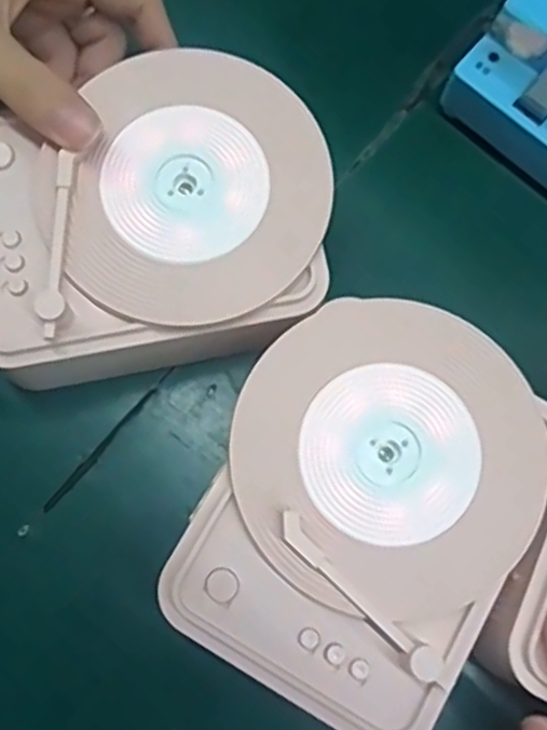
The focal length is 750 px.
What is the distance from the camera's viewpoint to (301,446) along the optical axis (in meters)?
0.243

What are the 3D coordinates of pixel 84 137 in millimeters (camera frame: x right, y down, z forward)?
(-63, -76, 248)

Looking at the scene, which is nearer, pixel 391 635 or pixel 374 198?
pixel 391 635

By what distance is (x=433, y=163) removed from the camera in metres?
0.335

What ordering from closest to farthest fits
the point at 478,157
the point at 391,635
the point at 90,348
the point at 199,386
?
the point at 391,635, the point at 90,348, the point at 199,386, the point at 478,157

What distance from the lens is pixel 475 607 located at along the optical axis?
0.241m

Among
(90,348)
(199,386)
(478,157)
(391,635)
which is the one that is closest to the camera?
(391,635)

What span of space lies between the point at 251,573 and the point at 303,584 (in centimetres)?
1.7

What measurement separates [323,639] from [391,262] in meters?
0.182

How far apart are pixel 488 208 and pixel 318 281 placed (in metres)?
0.122

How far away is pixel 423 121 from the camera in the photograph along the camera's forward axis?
1.072ft

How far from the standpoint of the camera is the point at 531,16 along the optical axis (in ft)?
0.920

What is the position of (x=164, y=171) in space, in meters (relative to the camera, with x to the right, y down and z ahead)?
(-0.038, -0.068, 0.261)

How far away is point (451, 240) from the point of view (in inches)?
13.73

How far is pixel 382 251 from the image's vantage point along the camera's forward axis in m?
0.350

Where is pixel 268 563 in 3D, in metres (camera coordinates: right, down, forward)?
(-0.002, 0.064, 0.239)

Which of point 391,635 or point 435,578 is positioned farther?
point 435,578

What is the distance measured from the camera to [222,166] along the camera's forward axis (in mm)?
261

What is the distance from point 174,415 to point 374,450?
3.36 inches

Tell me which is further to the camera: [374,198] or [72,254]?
[374,198]

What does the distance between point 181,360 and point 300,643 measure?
11.6 cm

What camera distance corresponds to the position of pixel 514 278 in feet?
1.145

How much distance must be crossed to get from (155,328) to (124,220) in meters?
0.039
